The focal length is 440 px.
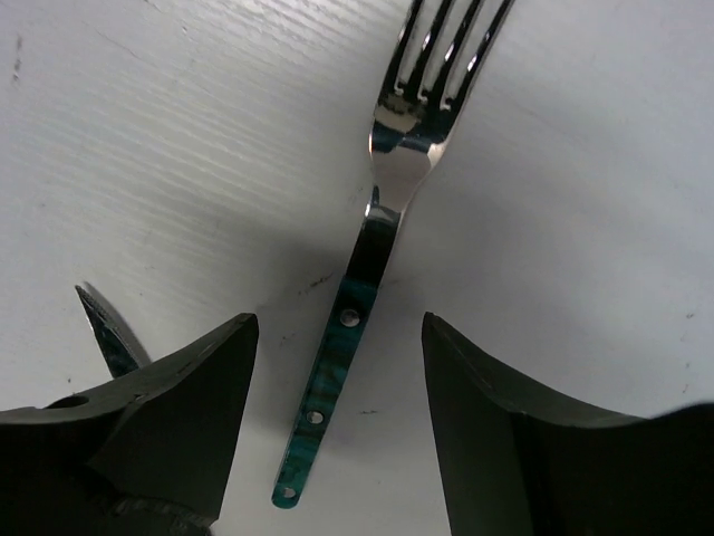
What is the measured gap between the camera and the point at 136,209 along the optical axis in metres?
0.140

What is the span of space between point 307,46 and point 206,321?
0.098 meters

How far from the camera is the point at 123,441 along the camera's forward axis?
0.063m

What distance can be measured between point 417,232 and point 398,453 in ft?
0.331

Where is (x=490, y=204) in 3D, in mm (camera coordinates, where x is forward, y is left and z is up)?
(138, -42, 22)

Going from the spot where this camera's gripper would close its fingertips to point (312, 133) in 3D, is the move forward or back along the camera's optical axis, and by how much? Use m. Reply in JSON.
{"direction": "back", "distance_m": 0.020}

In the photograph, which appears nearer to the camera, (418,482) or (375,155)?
(375,155)

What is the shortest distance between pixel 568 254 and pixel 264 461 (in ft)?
0.488

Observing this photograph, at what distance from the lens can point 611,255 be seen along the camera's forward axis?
0.145m

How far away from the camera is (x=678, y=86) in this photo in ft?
0.402

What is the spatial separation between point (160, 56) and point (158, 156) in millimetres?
28

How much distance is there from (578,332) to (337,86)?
11.9 cm

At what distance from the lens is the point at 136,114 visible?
127 millimetres

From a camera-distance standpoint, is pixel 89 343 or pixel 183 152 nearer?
pixel 183 152

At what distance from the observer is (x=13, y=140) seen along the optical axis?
131 mm

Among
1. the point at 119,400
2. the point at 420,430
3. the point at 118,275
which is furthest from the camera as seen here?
the point at 420,430

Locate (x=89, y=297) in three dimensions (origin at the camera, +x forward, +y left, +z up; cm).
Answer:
(15.4, 9.5, -0.8)

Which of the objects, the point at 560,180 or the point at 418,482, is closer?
the point at 560,180

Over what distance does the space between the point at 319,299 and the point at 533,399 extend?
90mm

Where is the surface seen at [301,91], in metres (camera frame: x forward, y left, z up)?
(0.124, 0.016, 0.052)

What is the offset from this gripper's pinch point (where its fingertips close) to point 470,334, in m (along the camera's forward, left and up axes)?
(0.011, -0.048, -0.005)

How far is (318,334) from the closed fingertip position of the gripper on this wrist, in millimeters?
15

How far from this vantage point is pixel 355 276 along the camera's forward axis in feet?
0.476

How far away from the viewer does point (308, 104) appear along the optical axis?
0.412ft

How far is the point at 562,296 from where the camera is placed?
15.3 centimetres

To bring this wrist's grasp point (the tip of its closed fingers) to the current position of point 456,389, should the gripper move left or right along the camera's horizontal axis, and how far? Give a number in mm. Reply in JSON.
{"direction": "right", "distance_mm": 29}

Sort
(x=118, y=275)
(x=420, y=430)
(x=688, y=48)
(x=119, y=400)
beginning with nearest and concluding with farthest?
(x=119, y=400) < (x=688, y=48) < (x=118, y=275) < (x=420, y=430)
